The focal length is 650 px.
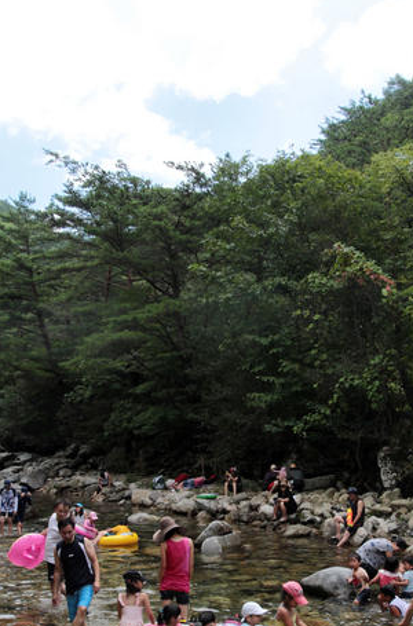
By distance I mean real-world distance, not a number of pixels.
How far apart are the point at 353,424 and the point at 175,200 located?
1209 centimetres

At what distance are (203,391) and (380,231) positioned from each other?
9722 mm

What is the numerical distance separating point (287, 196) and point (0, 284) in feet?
62.6

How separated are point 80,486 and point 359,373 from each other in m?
16.1

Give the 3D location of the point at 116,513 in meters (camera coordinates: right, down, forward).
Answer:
(-2.94, 6.54, 20.46)

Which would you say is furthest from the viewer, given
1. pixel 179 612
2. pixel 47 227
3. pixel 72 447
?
pixel 72 447

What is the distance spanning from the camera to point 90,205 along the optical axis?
90.7 feet

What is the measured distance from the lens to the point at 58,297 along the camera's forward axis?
103 ft

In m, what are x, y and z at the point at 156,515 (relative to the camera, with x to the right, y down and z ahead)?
(-1.57, 6.30, 19.55)

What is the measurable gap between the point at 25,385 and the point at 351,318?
75.8ft

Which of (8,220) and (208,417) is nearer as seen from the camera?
(208,417)

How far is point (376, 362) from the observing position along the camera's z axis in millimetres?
16409

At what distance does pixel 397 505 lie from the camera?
15.1 m

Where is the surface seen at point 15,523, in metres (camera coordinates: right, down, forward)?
(-5.19, 5.73, 17.05)

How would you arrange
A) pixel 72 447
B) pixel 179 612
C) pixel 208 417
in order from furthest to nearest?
pixel 72 447
pixel 208 417
pixel 179 612

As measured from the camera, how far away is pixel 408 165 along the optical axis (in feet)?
53.8

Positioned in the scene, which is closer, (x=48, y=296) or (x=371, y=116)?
(x=48, y=296)

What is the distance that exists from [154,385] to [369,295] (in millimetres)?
12997

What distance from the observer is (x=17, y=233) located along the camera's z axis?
34157mm

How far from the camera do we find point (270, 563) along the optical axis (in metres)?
12.2

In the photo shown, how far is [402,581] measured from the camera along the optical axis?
9000 millimetres

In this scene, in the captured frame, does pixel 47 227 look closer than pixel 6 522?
No

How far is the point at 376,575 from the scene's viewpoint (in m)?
9.56
